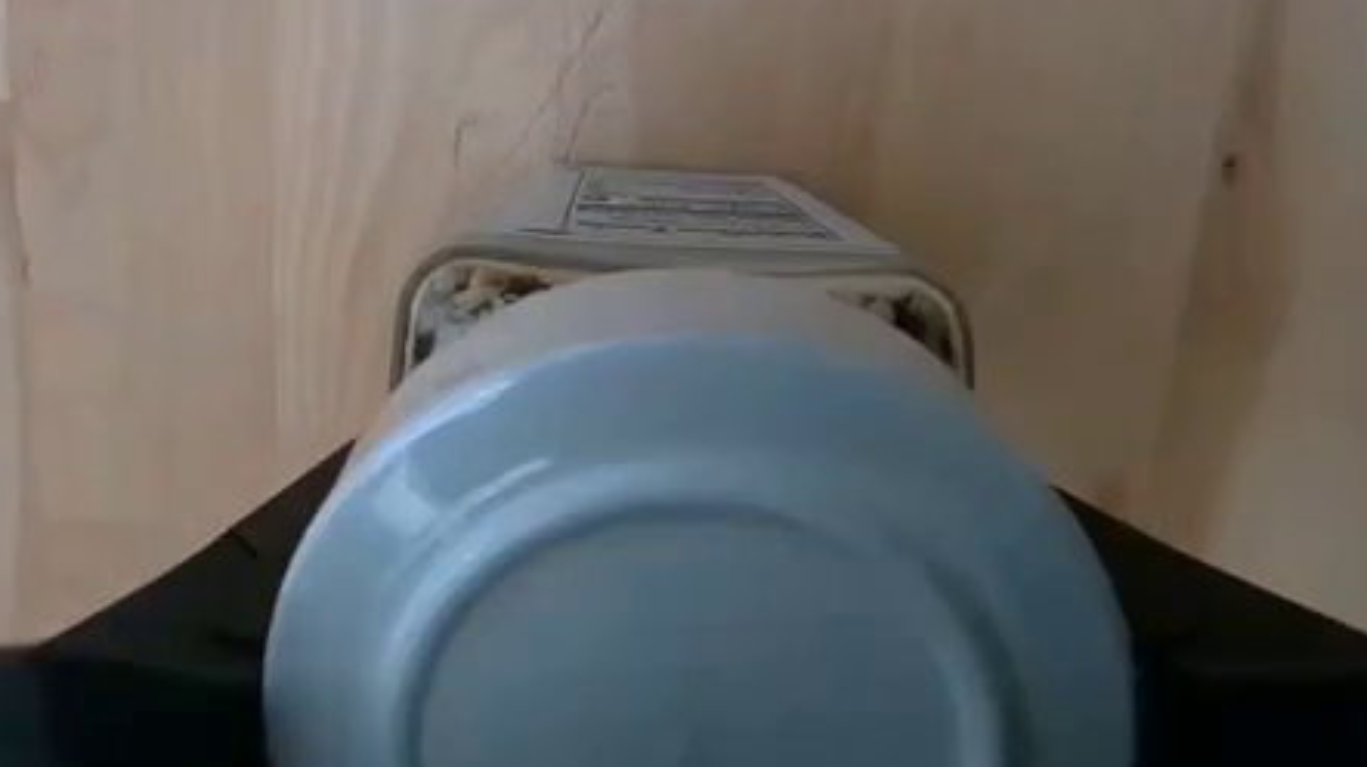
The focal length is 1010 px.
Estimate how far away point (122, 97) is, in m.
0.165
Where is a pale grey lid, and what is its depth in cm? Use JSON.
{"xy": [697, 598], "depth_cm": 4.7}
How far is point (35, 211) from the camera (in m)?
0.171
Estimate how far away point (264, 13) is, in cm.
15.8
